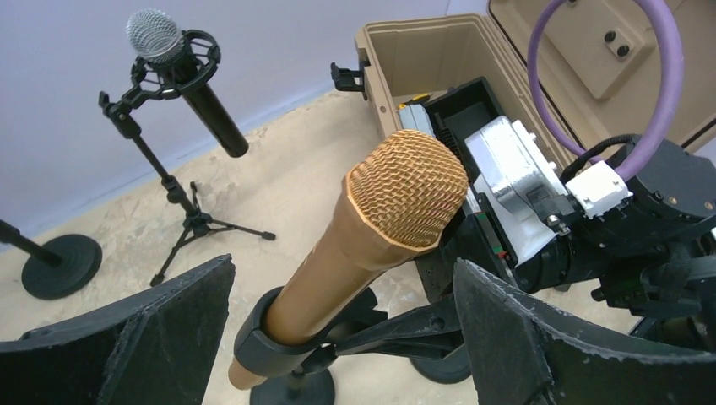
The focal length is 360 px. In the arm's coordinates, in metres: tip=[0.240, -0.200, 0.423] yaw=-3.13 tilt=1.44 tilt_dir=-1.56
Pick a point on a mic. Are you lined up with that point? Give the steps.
Mic: pixel (160, 44)
Spot straight below the gripper: (353, 337)
Gap right in the picture: about -0.198 m
Gap up in the picture: about 0.276 m
Picture right, in the arm's axes = (cos(yaw), sin(yaw)) = (cos(-3.13), sin(-3.13)) = (-1.000, -0.012)
Picture up, in the arm's axes = (-sin(yaw), cos(yaw)) = (0.012, -1.000)
Move = gap right * picture right + gap up * picture up = -0.198 * (-1.000, -0.012) + 0.276 * (0.012, -1.000) = (0.201, -0.274) m
New position = tip + move = (0.240, -0.200) + (0.201, -0.274) = (0.441, -0.474) m
Distance to move = sqrt(0.201^2 + (-0.274)^2) = 0.340 m
Lined up (within 0.02 m)? 0.340 >= 0.02, so no
